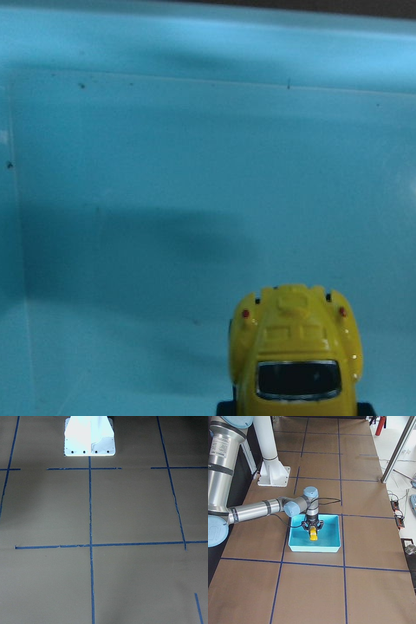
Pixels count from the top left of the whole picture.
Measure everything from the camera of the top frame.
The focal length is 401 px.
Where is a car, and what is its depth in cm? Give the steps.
Pixel: (294, 352)
Opposite edges: (229, 350), (361, 350)
Size in the image = 361 − 229 = 132 px
True size ≈ 4.3 cm
Distance = focal length × true size / size in the image = 401 × 4.3 / 132 = 13.1 cm
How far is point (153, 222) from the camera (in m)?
0.208
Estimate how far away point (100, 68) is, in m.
0.188
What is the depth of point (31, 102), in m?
0.194
